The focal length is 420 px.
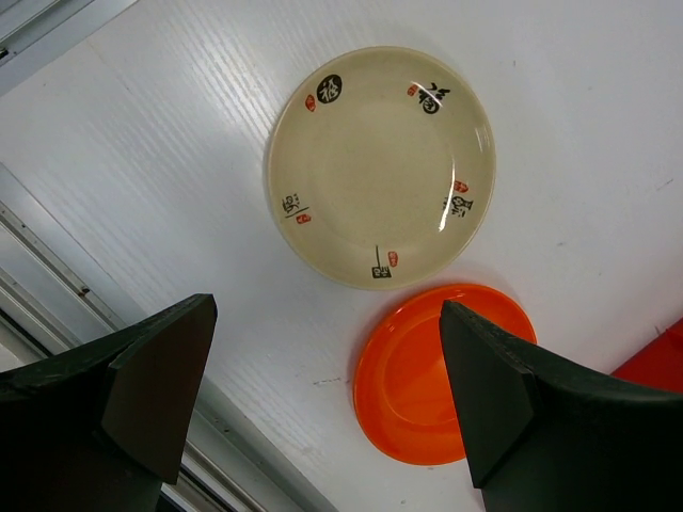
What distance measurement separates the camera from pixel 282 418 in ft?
1.02

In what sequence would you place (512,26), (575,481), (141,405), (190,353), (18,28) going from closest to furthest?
(575,481)
(141,405)
(190,353)
(18,28)
(512,26)

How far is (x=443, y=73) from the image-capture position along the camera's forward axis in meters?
0.26

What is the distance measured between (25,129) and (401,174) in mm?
222

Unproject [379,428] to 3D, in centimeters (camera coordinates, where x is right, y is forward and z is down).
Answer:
(2.8, 31.5, 12.7)

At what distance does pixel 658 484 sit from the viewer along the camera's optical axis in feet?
0.17

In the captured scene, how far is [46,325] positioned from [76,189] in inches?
3.63

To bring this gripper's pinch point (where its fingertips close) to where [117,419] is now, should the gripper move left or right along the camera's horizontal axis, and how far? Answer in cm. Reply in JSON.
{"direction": "left", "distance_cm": 4.1}

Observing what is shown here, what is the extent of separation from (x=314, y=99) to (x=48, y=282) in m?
0.20

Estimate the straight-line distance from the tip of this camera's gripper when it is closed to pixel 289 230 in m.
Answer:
0.12

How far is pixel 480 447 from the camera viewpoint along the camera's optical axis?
10.4 cm

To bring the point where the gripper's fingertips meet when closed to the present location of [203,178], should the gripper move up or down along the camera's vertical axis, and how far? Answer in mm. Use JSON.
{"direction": "up", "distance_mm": 67}

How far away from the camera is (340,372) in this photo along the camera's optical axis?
311mm

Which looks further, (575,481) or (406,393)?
(406,393)

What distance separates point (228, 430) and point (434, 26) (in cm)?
31.2

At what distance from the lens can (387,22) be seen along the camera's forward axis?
258 millimetres

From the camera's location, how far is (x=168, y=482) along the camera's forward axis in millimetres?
113

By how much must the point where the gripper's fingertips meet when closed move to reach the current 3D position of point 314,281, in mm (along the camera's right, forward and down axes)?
(-13, 140, -2)

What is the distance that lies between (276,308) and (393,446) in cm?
14.2

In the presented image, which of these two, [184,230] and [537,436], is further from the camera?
[184,230]

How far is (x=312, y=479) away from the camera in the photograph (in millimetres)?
330

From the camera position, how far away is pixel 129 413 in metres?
0.09

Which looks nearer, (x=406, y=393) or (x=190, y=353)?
(x=190, y=353)

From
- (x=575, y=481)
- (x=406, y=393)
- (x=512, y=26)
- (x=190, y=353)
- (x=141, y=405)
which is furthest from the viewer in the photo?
(x=406, y=393)

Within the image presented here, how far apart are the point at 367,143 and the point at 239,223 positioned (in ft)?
0.32

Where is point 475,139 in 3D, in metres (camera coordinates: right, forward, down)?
(0.089, 0.278, -0.080)

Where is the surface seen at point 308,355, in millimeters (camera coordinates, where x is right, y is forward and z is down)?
(-23, 302, 69)
